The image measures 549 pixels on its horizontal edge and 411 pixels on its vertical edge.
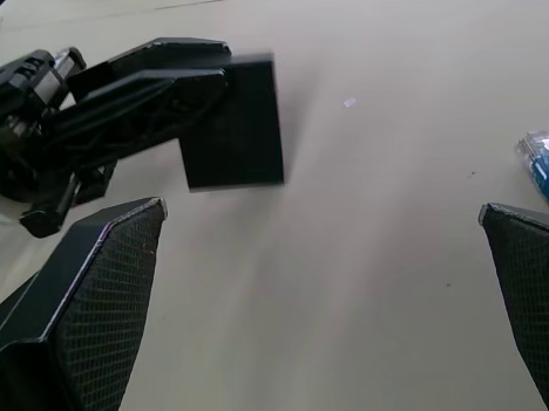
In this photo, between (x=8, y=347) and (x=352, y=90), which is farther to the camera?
(x=352, y=90)

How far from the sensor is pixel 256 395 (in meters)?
0.174

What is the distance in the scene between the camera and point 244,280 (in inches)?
8.01

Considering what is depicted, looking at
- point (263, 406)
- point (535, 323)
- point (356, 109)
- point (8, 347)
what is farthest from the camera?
point (356, 109)

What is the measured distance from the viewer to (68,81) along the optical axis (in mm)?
202

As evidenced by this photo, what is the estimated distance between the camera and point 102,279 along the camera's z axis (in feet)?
0.235

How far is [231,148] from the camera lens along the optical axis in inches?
7.70

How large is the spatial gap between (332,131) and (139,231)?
0.550 ft

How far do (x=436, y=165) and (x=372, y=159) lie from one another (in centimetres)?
3.0

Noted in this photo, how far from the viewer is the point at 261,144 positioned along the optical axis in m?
0.196

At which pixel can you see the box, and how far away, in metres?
[231,120], 0.187 metres

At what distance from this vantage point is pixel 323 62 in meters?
0.285

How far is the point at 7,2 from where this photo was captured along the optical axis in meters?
0.575

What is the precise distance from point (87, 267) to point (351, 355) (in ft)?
0.412

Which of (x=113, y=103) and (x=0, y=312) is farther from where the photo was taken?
(x=113, y=103)

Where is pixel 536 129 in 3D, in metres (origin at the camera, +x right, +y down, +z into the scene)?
(0.118, -0.034, 0.206)

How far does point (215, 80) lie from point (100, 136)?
0.051 metres

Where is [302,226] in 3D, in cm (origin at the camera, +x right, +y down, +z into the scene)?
(1.3, 1.0, 21.0)
